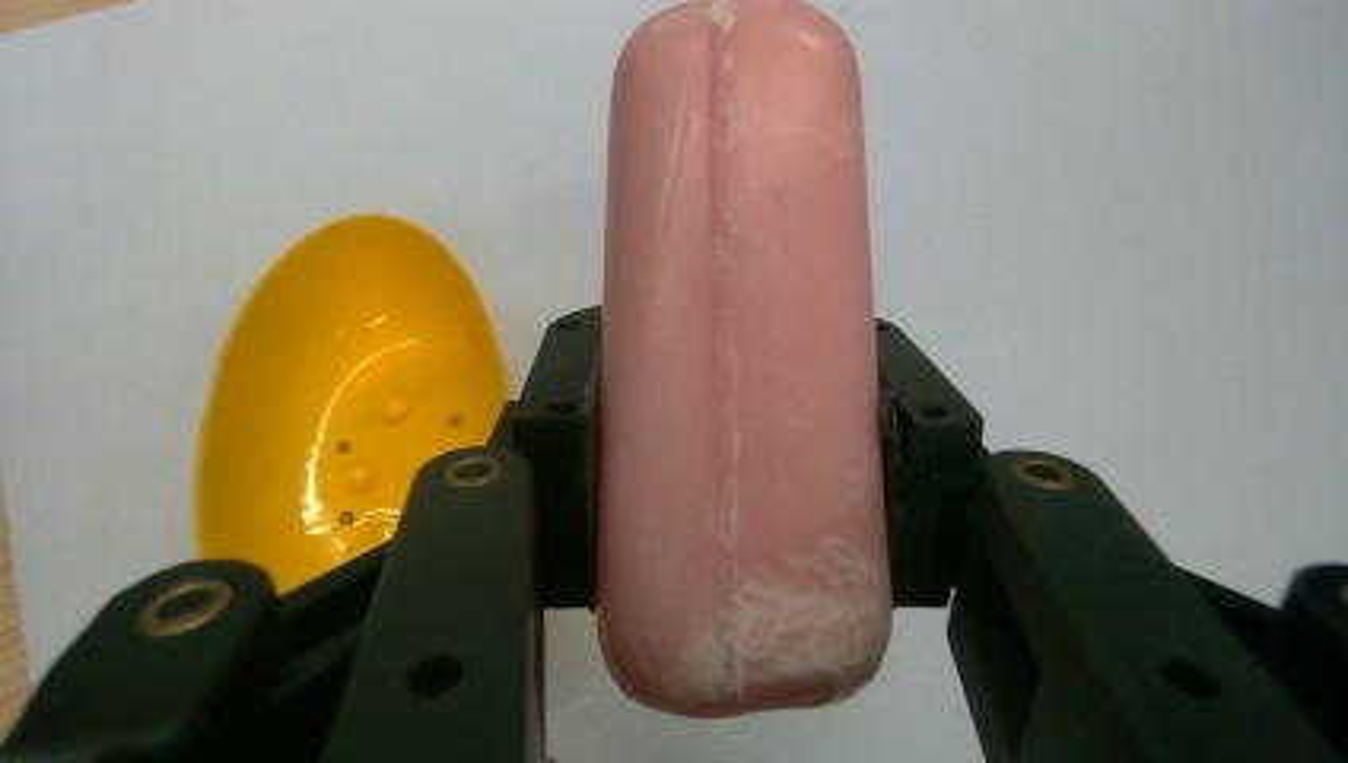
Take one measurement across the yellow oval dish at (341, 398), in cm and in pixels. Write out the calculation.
Real span ≈ 8.7 cm
Opposite edges: (198, 533), (461, 270)
Span in the image = √((461 − 198)² + (533 − 270)²) = 372 px
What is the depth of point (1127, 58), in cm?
31.4
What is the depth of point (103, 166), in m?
0.252
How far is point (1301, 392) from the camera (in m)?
0.251
